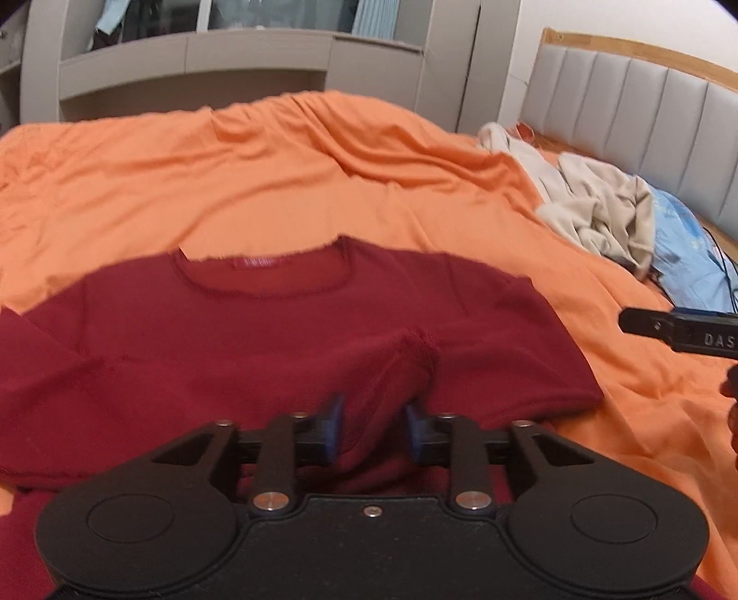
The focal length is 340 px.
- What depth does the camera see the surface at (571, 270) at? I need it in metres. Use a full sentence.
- The depth of the surface at (571, 270) is 0.362 metres.
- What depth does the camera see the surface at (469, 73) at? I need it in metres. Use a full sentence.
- The depth of the surface at (469, 73) is 1.477 metres.
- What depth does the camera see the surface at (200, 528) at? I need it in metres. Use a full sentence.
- The depth of the surface at (200, 528) is 0.048 metres.
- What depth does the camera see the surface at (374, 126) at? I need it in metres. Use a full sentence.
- The depth of the surface at (374, 126) is 0.655 metres.
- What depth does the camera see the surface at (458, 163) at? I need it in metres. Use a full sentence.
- The depth of the surface at (458, 163) is 0.678 metres.
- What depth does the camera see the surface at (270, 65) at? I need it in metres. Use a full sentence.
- The depth of the surface at (270, 65) is 1.194 metres.
